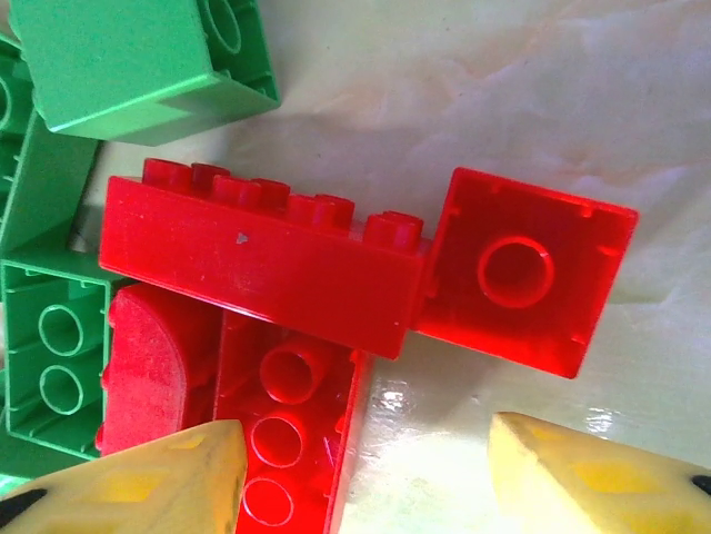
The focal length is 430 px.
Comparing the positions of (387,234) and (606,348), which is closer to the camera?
(387,234)

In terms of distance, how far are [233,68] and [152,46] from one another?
21mm

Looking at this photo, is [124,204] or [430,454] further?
[430,454]

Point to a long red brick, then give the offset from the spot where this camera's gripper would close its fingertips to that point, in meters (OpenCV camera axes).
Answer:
(257, 256), offset (-0.020, -0.039, -0.014)

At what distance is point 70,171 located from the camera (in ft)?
0.361

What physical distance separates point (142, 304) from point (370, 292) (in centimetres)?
4.7

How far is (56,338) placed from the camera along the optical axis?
0.353 feet

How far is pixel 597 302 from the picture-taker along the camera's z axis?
0.251 ft

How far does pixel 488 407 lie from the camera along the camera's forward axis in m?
0.107

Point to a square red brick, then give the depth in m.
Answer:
[522,273], 0.081 m

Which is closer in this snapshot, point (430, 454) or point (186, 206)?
point (186, 206)

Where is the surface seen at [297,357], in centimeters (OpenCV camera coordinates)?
(-1.3, 2.0, 9.5)

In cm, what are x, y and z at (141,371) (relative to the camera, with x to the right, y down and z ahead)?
(-4.5, 2.2, 9.0)

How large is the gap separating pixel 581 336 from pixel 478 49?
64 millimetres

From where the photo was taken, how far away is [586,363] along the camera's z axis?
0.100 metres

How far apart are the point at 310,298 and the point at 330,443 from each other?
0.127 ft

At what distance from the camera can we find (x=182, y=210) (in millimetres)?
81

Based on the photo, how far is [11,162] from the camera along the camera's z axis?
103 millimetres

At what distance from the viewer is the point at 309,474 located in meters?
0.098
